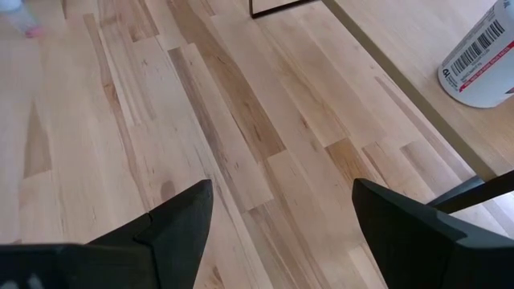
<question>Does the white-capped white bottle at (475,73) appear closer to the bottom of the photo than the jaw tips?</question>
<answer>No.</answer>
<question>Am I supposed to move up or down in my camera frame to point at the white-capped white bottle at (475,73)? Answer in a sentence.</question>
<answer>As shown by the wrist cam, the gripper reaches the white-capped white bottle at (475,73) in aim by moving up.</answer>
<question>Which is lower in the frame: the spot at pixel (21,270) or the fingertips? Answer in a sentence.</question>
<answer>The spot at pixel (21,270) is lower in the frame.</answer>
